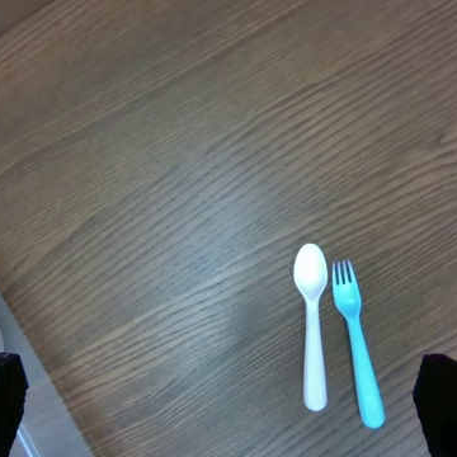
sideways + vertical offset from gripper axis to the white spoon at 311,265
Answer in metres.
To center the white spoon at 311,265 on the tool axis, the gripper moves 0.094 metres right and 0.132 metres down.
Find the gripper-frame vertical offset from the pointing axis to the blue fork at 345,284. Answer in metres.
The gripper's vertical error to the blue fork at 345,284, expressed in its own frame, is 0.147 metres down.
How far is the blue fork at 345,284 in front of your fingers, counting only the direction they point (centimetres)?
27.1 centimetres or so.
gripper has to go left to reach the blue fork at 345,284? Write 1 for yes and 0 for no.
0
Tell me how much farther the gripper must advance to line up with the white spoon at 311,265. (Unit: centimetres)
Estimated 28.1 centimetres.
